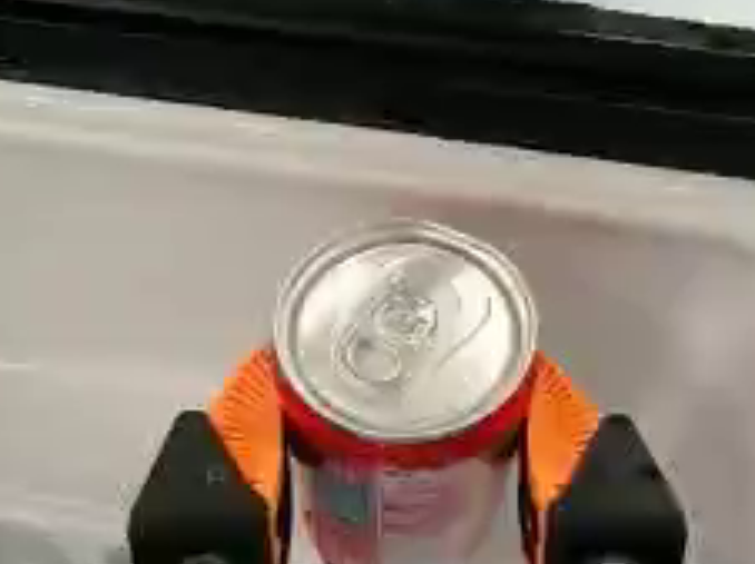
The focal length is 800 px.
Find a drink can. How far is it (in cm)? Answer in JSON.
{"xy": [402, 318], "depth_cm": 16.5}
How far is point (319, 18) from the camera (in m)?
0.18
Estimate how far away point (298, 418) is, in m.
0.16
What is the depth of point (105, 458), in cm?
27.1
